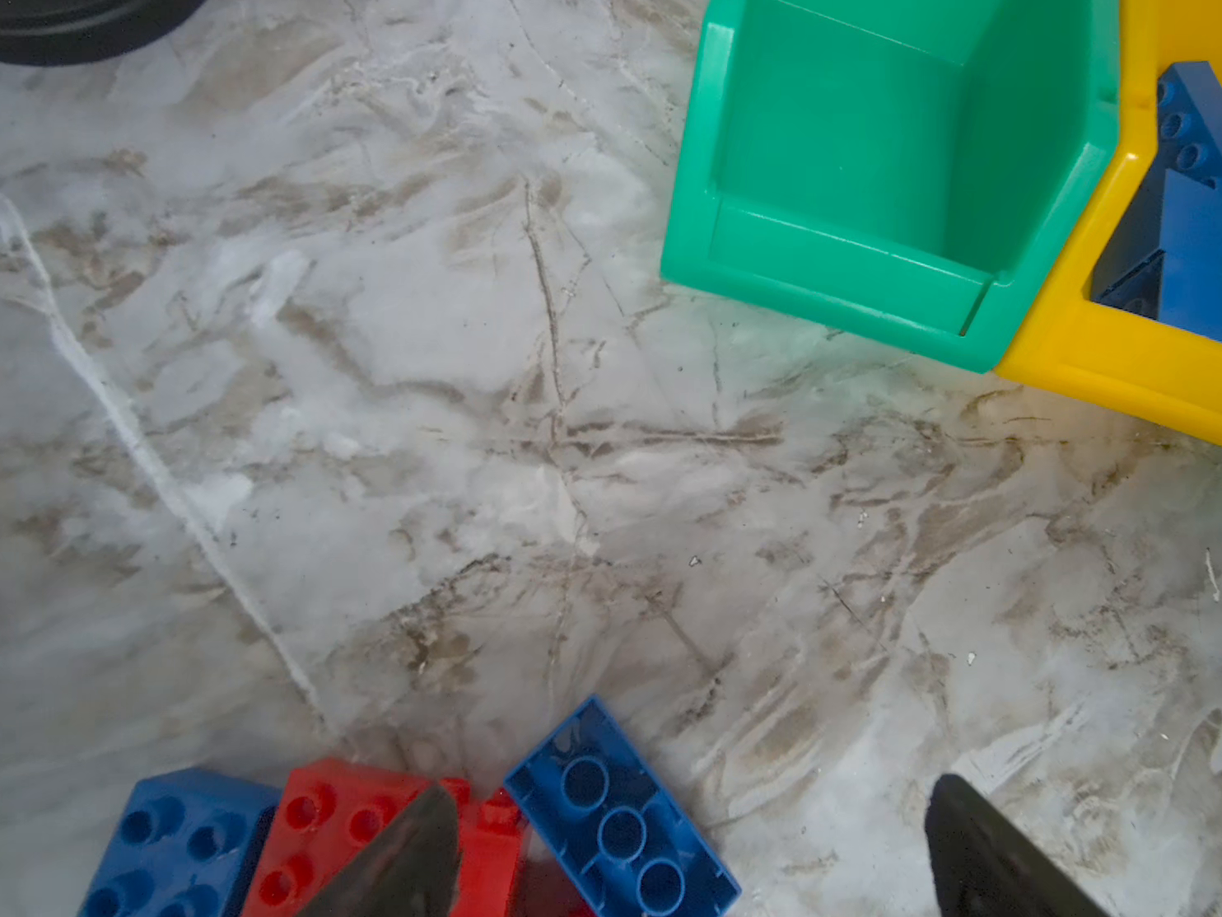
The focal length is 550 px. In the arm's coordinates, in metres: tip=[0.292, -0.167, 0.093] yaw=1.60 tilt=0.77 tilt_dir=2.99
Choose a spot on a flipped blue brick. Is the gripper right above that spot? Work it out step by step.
Flipped blue brick: pixel (624, 838)
Where the gripper would land: (646, 747)
Error right in the picture ≈ -0.008 m
Error up in the picture ≈ -0.020 m
Picture right, in the arm's axes = (cos(yaw), sin(yaw)) = (cos(1.60), sin(1.60)) = (-0.029, 1.000)
Picture up, in the arm's axes = (-sin(yaw), cos(yaw)) = (-1.000, -0.029)
Move = error right × picture right + error up × picture up = -0.008 × (-0.029, 1.000) + (-0.020) × (-1.000, -0.029) = (0.020, -0.007) m
New position = tip + move = (0.292, -0.167) + (0.020, -0.007) = (0.312, -0.174) m
Distance to move = √(0.020² + (-0.007)²) = 0.021 m
Lined up (within 0.02 m)? 0.021 ≥ 0.02, so no
